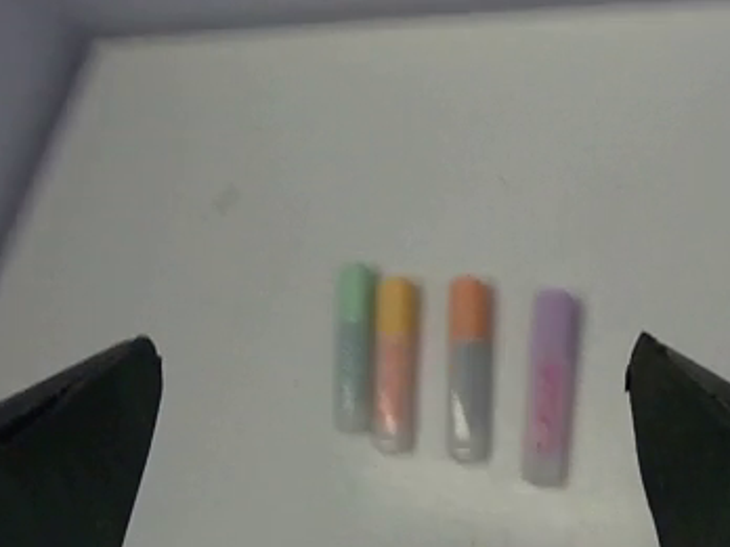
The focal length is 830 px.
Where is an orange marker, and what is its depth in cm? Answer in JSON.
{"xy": [399, 296], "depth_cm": 56.0}
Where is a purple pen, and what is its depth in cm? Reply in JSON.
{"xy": [554, 346], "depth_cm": 51.5}
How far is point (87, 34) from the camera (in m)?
0.881
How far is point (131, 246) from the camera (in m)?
0.716
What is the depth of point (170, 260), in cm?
68.8
